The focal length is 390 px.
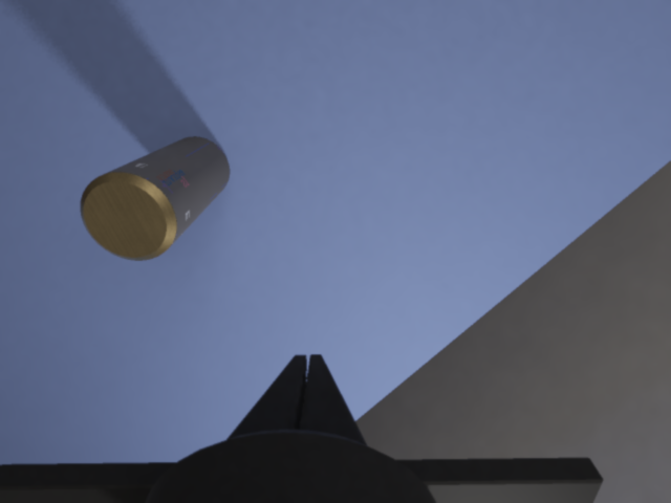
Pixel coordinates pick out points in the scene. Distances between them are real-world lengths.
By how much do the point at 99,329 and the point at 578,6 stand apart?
518 mm

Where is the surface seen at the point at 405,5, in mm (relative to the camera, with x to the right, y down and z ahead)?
(52, -182, 287)

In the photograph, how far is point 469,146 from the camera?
33.0cm

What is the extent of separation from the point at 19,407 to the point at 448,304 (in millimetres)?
504

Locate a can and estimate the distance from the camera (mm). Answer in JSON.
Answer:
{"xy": [153, 198], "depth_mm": 210}

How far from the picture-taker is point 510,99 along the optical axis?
31.5cm

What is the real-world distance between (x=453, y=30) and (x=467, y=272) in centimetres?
21.2

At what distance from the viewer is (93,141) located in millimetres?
327

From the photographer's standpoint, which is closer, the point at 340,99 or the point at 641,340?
the point at 340,99

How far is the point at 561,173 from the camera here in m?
0.341

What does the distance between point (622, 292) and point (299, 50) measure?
51.6cm

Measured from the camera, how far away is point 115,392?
0.445m

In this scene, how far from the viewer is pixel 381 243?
368mm

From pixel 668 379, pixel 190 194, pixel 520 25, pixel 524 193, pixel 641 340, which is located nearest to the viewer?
pixel 190 194

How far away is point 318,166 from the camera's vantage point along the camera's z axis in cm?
33.7

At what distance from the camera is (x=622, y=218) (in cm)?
59.8

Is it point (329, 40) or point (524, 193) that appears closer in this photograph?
point (329, 40)

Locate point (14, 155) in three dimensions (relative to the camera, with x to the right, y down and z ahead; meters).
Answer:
(-0.275, -0.082, 0.331)
